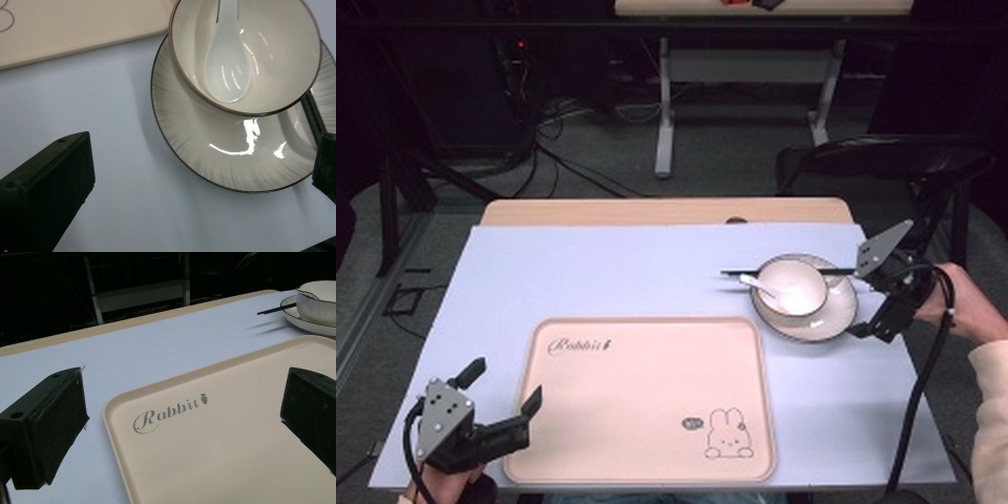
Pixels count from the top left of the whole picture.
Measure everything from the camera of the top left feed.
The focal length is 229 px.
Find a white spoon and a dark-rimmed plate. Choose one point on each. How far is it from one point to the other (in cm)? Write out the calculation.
White spoon: pixel (228, 63), depth ~ 20.1 cm
Dark-rimmed plate: pixel (208, 158), depth ~ 20.8 cm
Difference across the image ~ 8.6 cm
Depth difference = 20.8 - 20.1 = 0.7 cm
Total distance = sqrt(difference across the image**2 + depth difference**2) = sqrt(8.6**2 + 0.7**2) = 8.6 cm
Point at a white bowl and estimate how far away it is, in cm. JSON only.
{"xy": [254, 79], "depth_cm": 21.2}
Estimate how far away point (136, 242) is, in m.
0.20
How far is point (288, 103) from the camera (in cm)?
16.1
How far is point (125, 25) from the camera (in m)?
0.23
